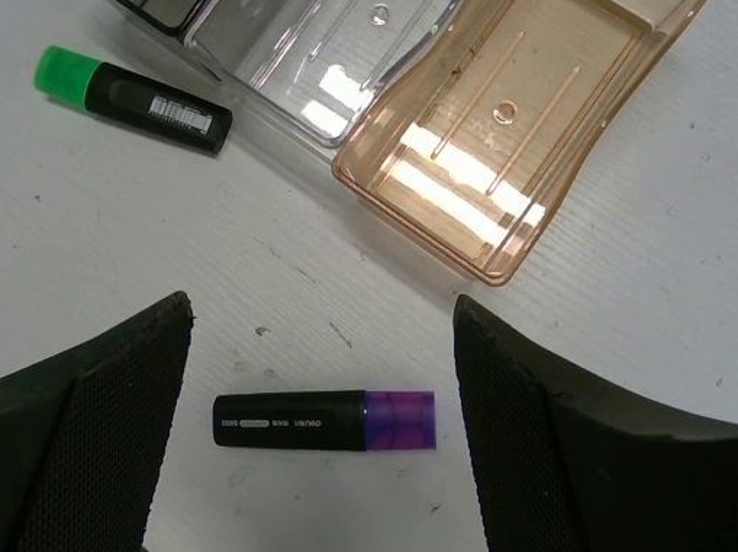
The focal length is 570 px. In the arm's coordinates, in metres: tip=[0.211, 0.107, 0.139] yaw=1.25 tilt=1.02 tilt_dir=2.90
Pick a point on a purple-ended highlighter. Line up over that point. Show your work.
Purple-ended highlighter: at (354, 422)
Spot straight below the gripper: (361, 310)
Offset right in the image ≈ -0.001 m
Offset up in the image ≈ -0.051 m
Image right, in the arm's axes = (cos(yaw), sin(yaw)) = (cos(1.25), sin(1.25)) = (0.315, 0.949)
Image up, in the arm's axes = (-sin(yaw), cos(yaw)) = (-0.949, 0.315)
Move = offset right × image right + offset up × image up = -0.001 × (0.315, 0.949) + (-0.051) × (-0.949, 0.315) = (0.048, -0.017) m
Goal = tip + move = (0.211, 0.107) + (0.048, -0.017) = (0.259, 0.090) m
Length of the move = √(0.048² + (-0.017)²) = 0.051 m
Lined up already (within 0.02 m)? 0.051 ≥ 0.02, so no
